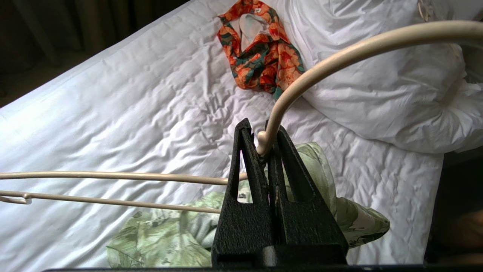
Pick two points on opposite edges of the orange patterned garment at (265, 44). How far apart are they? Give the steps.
Real size ≈ 22.0 cm
Edge pixels: (230, 65), (285, 33)
Apparent size = √((285 − 230)² + (65 − 33)²) = 64 px
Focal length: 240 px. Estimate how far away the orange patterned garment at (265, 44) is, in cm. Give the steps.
Distance = focal length × real size / apparent size = 240 × 22.0 / 64 = 82.5 cm
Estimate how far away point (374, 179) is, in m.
0.779
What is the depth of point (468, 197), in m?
1.322
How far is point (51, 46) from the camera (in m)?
1.256
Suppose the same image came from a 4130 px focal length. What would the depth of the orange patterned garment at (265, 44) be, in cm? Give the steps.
Distance = focal length × real size / apparent size = 4130 × 22.0 / 64 = 1419.7 cm
